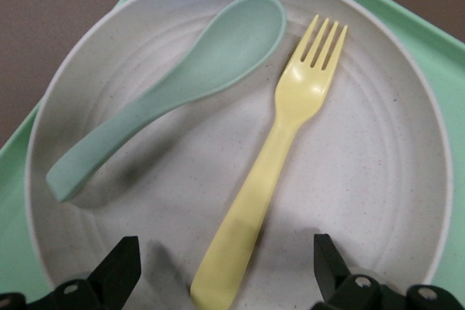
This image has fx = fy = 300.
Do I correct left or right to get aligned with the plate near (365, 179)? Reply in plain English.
Relative to the end effector, the plate near (365, 179) falls on the right.

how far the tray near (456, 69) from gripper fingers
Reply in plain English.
Measured at the fingertips, my distance to the tray near (456, 69) is 15.8 cm.

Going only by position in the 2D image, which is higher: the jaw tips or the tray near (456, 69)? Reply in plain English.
The tray near (456, 69) is higher in the 2D image.

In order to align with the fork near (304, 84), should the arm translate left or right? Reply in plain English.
The side of the gripper that the fork near (304, 84) is on is the right.

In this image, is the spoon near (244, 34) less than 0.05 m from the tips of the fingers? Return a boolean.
false

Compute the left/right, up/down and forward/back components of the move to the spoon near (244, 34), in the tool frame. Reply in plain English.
The hand-frame displacement from the fingertips to the spoon near (244, 34) is 0.9 cm right, 11.4 cm up and 0.9 cm forward.

